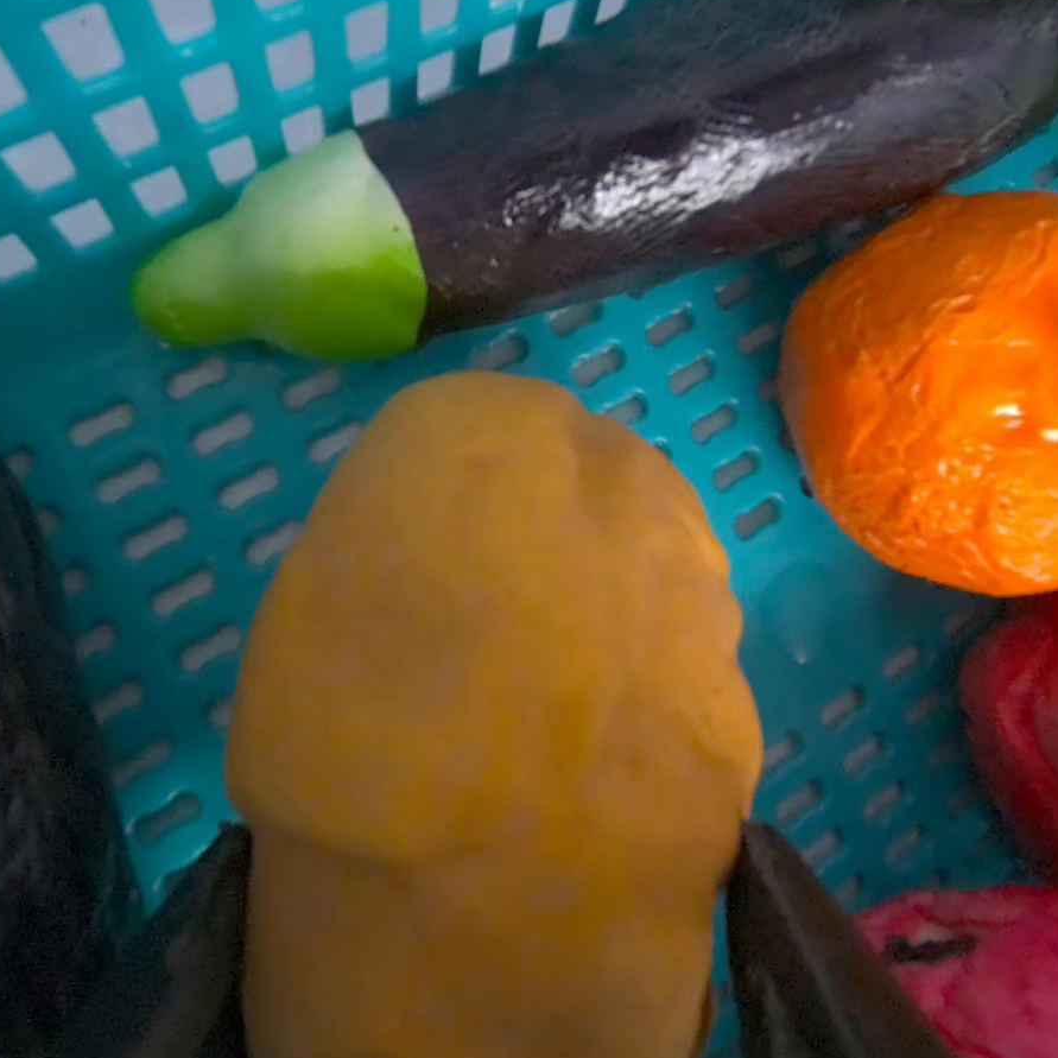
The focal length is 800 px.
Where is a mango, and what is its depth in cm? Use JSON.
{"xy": [493, 729], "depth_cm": 7.5}
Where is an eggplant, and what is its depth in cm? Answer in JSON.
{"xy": [802, 90], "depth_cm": 11.0}
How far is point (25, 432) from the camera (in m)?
0.119
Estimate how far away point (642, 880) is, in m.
0.075
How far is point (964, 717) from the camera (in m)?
0.140
